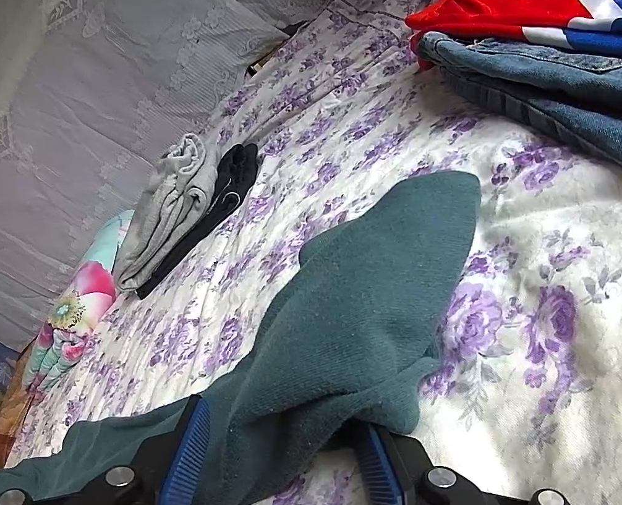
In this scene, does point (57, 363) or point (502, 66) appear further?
point (57, 363)

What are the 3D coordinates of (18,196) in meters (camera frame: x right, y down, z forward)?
(-0.860, -0.205, 0.884)

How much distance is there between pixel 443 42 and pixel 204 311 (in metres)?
0.284

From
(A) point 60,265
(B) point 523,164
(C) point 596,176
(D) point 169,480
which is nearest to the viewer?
(D) point 169,480

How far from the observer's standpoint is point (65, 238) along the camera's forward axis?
3.220 feet

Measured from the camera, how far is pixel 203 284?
37.1cm

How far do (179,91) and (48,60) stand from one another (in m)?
0.401

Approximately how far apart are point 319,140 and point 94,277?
58.8 centimetres

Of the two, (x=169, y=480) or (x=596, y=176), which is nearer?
(x=169, y=480)

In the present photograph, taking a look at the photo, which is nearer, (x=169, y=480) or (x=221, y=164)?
(x=169, y=480)

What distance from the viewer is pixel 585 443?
0.062 metres

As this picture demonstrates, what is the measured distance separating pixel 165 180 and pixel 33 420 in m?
0.656

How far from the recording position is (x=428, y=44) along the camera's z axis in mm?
239

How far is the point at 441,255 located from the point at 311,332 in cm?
5.2

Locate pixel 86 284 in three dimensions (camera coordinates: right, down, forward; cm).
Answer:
(-47.6, 5.5, 70.9)

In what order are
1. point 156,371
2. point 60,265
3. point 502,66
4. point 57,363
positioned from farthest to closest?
point 60,265
point 57,363
point 156,371
point 502,66

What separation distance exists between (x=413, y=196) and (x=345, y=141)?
247 millimetres

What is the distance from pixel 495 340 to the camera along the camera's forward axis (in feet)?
0.339

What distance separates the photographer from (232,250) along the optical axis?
384 mm

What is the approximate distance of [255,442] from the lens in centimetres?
11.4

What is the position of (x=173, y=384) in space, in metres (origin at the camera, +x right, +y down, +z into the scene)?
(-0.105, 0.099, 0.265)

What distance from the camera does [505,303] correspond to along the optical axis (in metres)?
0.110

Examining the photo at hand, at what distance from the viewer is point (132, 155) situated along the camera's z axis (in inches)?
34.72
